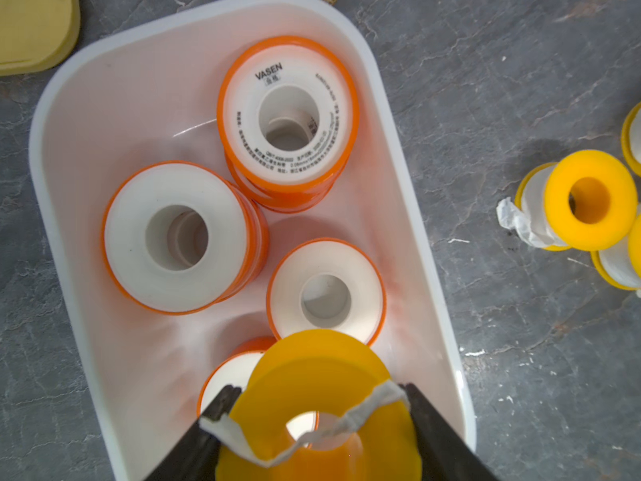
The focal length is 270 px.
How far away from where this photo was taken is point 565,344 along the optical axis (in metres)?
0.190

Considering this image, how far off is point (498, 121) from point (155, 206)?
22.3 cm

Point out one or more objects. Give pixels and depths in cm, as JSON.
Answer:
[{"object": "yellow spool", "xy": [310, 371], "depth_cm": 7.4}, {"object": "white storage box", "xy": [410, 200], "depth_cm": 12.2}]

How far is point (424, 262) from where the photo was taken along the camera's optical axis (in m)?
0.122

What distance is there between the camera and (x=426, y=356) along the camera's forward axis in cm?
14.3

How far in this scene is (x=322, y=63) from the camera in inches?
5.26

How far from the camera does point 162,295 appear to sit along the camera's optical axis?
0.130 m

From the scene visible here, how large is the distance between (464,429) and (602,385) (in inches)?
5.90

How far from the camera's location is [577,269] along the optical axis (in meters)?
0.191

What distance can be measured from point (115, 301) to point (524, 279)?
0.835 ft

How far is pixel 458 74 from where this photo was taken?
0.191 metres

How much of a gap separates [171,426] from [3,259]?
16.5 cm

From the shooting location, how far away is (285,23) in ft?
0.424

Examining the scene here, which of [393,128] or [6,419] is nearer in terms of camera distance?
[393,128]

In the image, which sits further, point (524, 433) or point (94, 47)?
point (524, 433)

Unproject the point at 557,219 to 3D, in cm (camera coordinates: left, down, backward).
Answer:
(-14.5, -1.2, -16.6)

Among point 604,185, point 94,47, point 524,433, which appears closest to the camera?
point 94,47

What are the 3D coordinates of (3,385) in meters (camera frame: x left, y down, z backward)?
(0.222, 0.094, -0.184)
